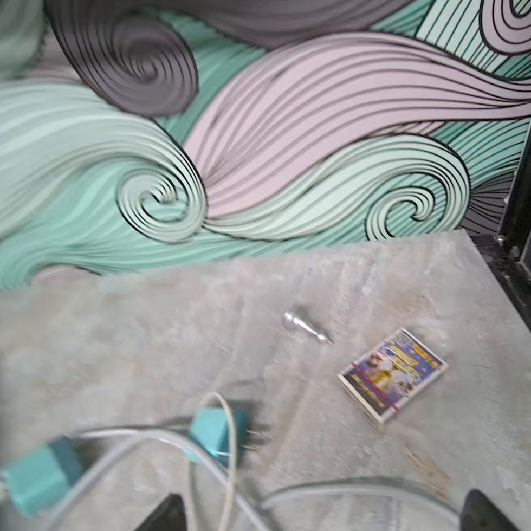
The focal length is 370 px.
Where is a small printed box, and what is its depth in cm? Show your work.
Pixel: (392, 373)
Edge pixels: (372, 350), (413, 395)
Size in the image = √((413 − 372)² + (395 − 350)²) = 61 px
Real size ≈ 5.6 cm
Distance from the camera = focal length × real size ÷ size in the image = 370 × 5.6 ÷ 61 = 34.0 cm
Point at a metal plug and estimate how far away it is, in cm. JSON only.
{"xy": [306, 325], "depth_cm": 40.6}
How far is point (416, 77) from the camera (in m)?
0.413
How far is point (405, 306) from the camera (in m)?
0.428
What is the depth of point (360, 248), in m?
0.508
